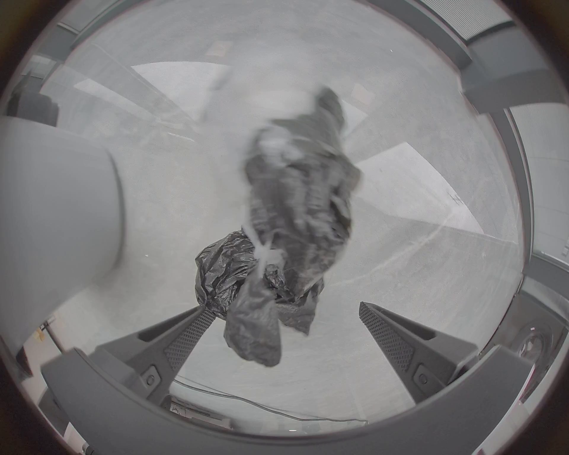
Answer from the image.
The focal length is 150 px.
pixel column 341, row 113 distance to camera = 12 cm
